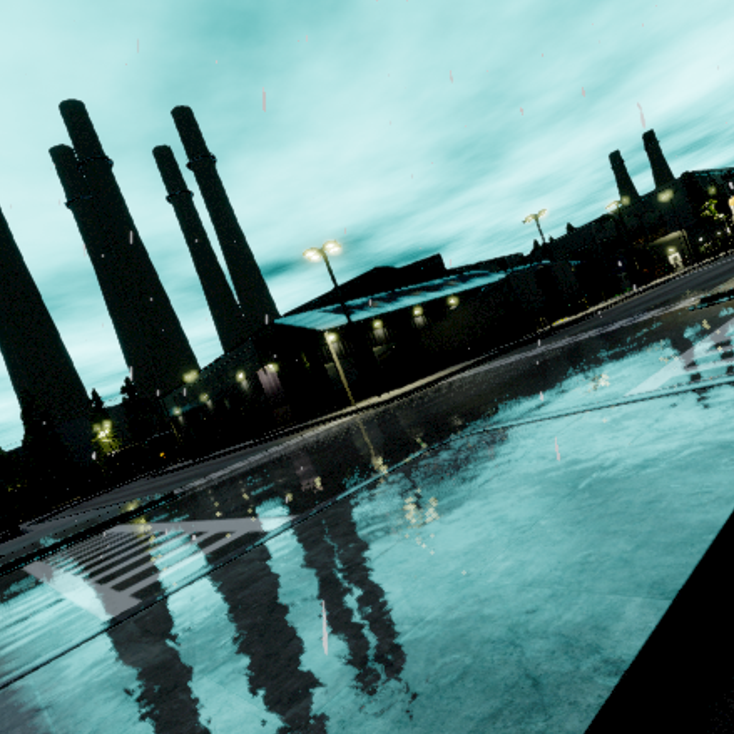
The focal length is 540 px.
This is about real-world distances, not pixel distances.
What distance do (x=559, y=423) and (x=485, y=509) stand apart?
2505 millimetres

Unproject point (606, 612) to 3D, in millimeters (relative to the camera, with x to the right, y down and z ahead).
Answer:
(1072, 1103, 2267)

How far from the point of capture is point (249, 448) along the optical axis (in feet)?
128

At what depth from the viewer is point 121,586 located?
863cm

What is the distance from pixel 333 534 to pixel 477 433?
10.5 ft

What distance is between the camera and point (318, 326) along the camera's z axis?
121ft

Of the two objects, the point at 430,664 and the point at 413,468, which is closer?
the point at 430,664

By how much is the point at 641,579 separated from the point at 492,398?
11.3m

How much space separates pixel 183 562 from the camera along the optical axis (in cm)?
852

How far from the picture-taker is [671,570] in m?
2.37

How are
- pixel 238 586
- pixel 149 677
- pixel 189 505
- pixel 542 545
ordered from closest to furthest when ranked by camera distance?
pixel 542 545
pixel 149 677
pixel 238 586
pixel 189 505

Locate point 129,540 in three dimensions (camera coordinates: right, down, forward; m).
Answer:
(-5.83, 4.36, 13.82)

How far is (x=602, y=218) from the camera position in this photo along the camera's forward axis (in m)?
73.6

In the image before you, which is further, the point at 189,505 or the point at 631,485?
the point at 189,505

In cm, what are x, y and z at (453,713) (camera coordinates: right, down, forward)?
(35, 138, 206)

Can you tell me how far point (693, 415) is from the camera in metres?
4.55

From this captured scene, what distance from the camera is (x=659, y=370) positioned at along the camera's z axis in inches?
338

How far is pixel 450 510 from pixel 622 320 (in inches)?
846

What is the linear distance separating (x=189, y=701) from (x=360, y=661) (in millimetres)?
1111

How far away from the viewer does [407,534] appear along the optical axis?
452cm

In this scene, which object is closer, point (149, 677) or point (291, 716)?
point (291, 716)

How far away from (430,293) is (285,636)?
42619 millimetres

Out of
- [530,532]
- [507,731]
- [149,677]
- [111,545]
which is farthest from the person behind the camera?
[111,545]
